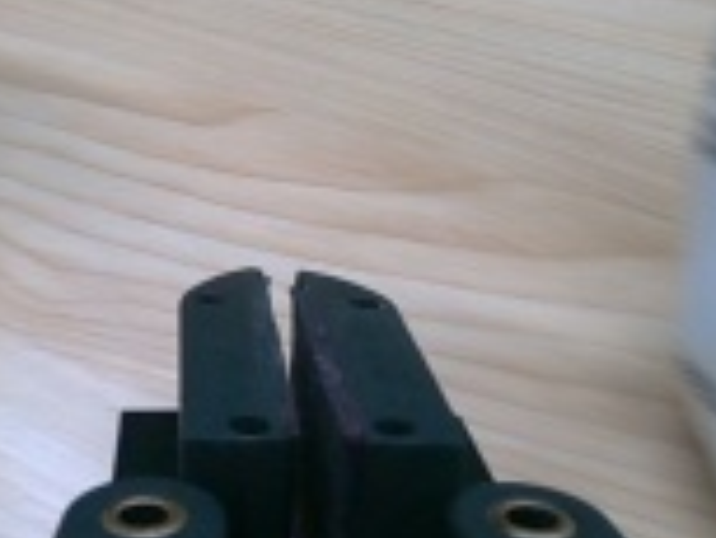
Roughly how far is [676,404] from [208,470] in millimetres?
116

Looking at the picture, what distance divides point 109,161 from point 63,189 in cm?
1.3

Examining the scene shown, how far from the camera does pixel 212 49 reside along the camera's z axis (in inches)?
9.63

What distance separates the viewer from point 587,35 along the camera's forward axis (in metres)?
0.264

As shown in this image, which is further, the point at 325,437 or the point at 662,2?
the point at 662,2

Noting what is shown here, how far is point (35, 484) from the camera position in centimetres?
14.5

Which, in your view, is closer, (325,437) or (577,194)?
(325,437)

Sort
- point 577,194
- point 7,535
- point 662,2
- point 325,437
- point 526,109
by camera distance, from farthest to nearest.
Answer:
point 662,2 → point 526,109 → point 577,194 → point 7,535 → point 325,437

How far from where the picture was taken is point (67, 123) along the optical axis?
0.709 ft

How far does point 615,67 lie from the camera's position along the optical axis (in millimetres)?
254

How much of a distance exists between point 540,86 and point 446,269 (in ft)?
0.234

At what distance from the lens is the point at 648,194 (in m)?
0.217

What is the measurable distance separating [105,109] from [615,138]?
0.362 feet

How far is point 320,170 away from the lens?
212 mm

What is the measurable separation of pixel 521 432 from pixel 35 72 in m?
0.140

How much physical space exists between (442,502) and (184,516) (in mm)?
20

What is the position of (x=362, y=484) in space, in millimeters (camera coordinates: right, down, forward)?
(0, 16, 76)

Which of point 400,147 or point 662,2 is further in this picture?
point 662,2

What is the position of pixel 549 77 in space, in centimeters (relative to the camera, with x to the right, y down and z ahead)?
(4.3, -4.4, 24.9)

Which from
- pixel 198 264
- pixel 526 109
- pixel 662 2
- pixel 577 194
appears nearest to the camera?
pixel 198 264

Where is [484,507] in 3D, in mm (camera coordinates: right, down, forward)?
(9, 17, 74)

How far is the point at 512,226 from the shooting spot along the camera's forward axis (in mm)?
204

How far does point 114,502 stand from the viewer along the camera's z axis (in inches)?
2.75
